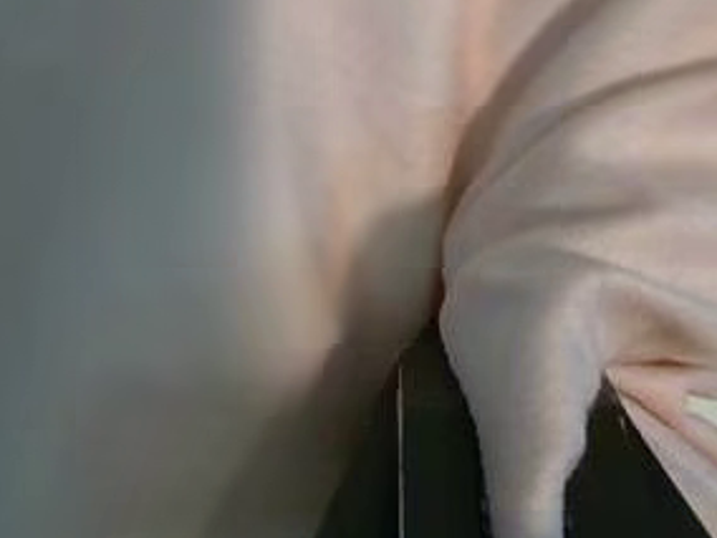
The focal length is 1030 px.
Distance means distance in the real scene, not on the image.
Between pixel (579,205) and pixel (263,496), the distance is 3.9 cm.
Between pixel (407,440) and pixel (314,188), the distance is 3.1 cm.
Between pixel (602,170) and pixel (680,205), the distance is 0.9 cm.
